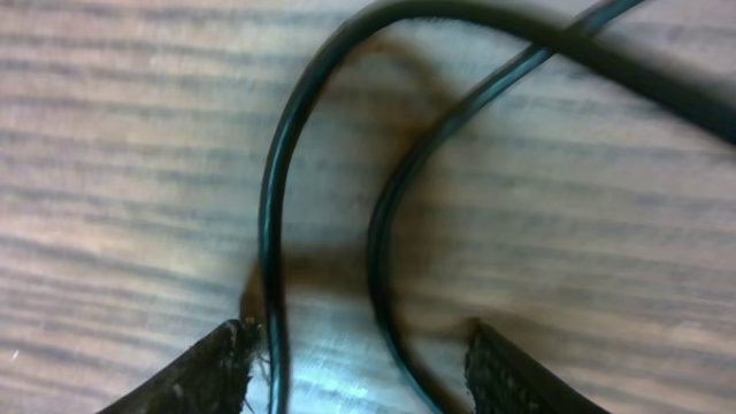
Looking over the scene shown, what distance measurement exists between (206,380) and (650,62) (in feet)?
0.369

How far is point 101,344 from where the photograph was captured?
0.103 m

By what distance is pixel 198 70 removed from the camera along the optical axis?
0.283 feet

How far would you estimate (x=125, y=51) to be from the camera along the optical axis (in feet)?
0.283

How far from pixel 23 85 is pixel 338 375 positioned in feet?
0.350

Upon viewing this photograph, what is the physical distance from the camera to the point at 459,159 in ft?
0.286

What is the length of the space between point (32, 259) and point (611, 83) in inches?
5.91

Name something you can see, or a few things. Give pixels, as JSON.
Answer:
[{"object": "cables", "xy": [276, 173]}]

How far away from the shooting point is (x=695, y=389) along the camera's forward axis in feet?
0.315

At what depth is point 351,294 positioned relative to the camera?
0.096 m

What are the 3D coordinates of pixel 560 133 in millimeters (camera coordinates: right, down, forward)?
(45, -16, 85)

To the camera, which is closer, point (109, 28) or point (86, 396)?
point (109, 28)

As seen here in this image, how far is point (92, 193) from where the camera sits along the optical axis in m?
0.094

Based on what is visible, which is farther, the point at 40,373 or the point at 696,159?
the point at 40,373

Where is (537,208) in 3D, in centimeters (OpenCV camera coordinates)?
(4.1, 0.1, 8.9)

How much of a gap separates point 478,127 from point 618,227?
0.136 ft

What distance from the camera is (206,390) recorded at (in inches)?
2.71
